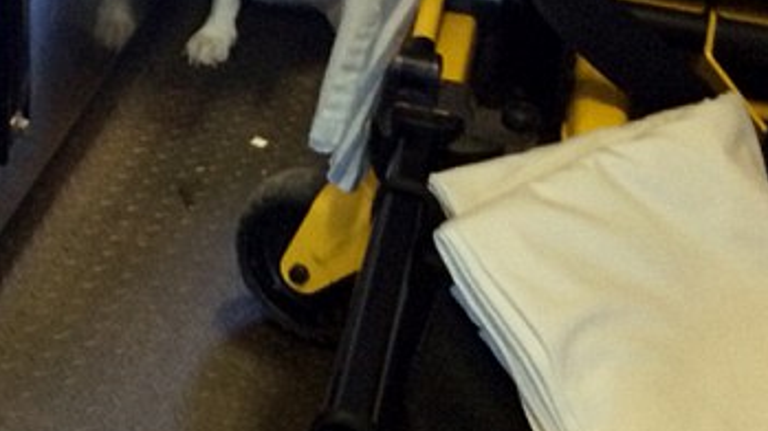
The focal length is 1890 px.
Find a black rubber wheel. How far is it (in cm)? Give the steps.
Location: (267, 260)
Edges: (267, 181), (313, 344)
Size in pixels = √((313 - 267)² + (344 - 181)²) = 169 px
True size ≈ 14.6 cm
Distance from the camera = focal length · true size / size in pixels = 1890 · 14.6 / 169 = 163.3 cm
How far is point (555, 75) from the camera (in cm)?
150.8
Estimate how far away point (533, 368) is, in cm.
122.2
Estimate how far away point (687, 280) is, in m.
1.248
